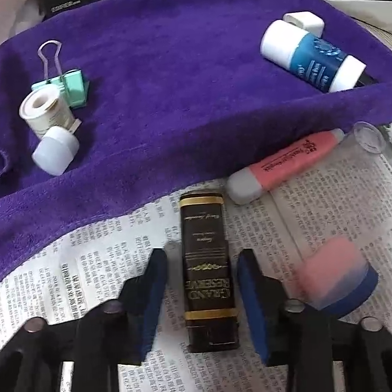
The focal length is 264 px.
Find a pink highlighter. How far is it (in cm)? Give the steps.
Position in the image: (279, 166)
Edge pixels: (278, 151), (292, 176)
Apparent size = √((292 - 278)² + (176 - 151)²) = 29 px
True size ≈ 1.6 cm
Distance = focal length · true size / apparent size = 264 · 1.6 / 29 = 14.6 cm
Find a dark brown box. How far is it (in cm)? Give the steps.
Position in the image: (206, 277)
Edge pixels: (182, 273), (232, 271)
Apparent size = √((232 - 182)² + (273 - 271)²) = 50 px
True size ≈ 2.2 cm
Distance = focal length · true size / apparent size = 264 · 2.2 / 50 = 11.6 cm
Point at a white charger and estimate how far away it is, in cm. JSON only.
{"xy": [302, 21], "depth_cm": 18.5}
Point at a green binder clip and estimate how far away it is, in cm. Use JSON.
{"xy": [68, 84], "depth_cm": 16.0}
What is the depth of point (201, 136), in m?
0.117
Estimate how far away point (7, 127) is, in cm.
14.4
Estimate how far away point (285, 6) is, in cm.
23.5
